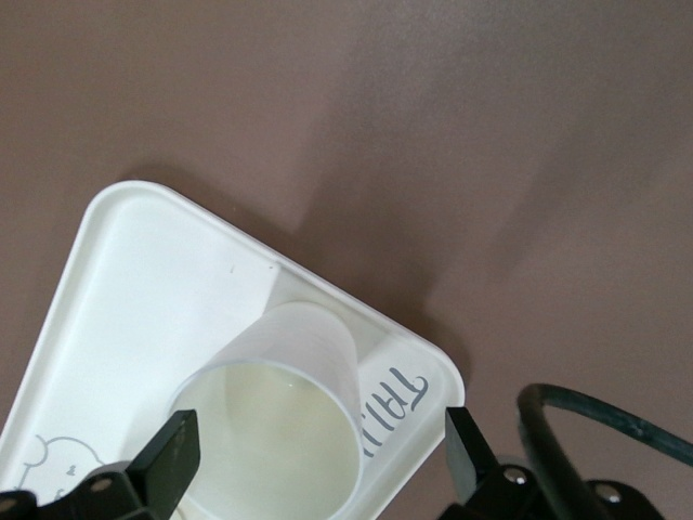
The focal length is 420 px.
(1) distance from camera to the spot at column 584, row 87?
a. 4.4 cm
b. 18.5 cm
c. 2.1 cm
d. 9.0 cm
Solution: b
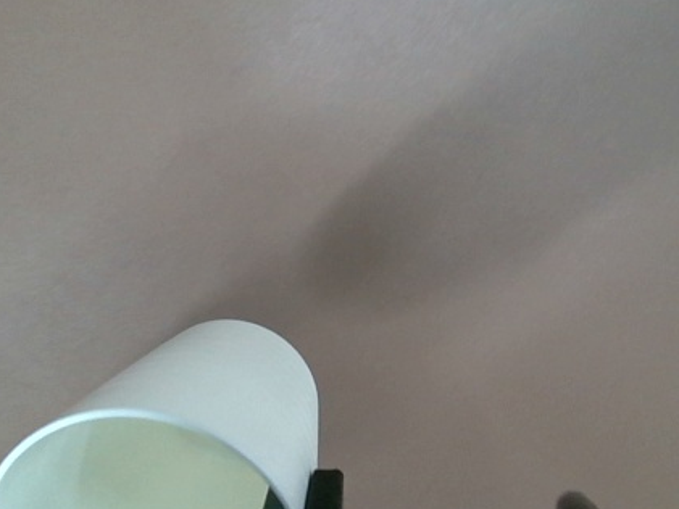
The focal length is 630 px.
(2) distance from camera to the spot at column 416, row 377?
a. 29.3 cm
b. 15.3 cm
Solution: a
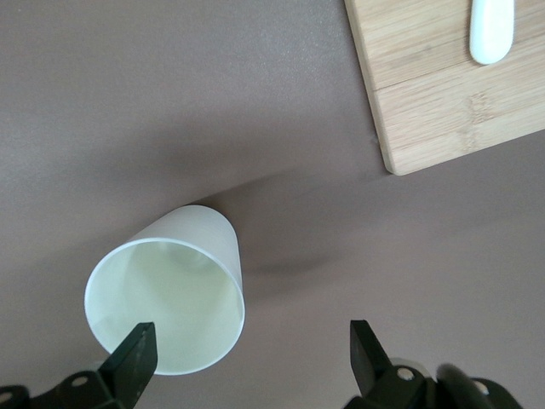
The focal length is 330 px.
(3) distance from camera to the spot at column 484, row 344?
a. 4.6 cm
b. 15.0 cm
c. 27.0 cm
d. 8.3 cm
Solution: c
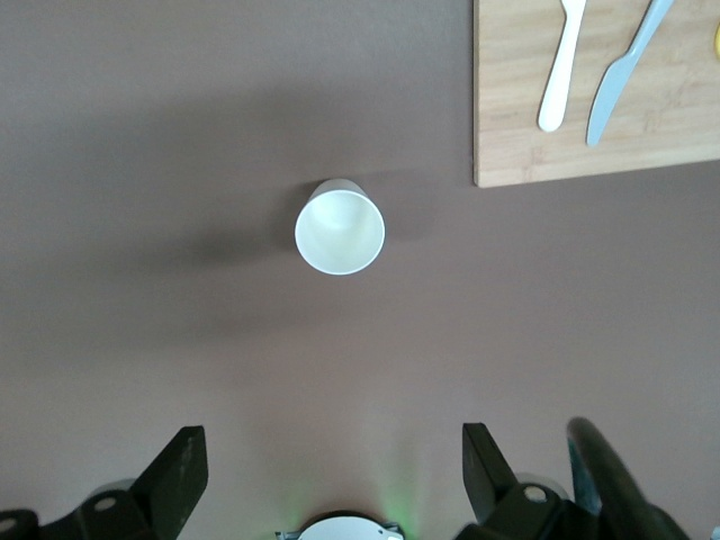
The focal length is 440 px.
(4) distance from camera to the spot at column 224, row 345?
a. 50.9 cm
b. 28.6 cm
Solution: a
